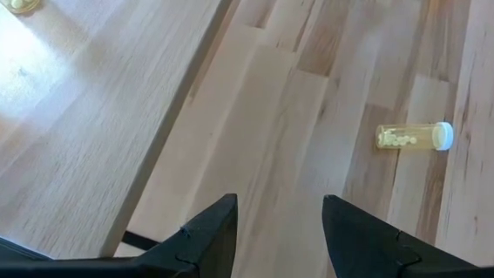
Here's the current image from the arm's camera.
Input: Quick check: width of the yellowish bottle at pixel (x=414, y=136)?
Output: Maybe 2.5 centimetres.
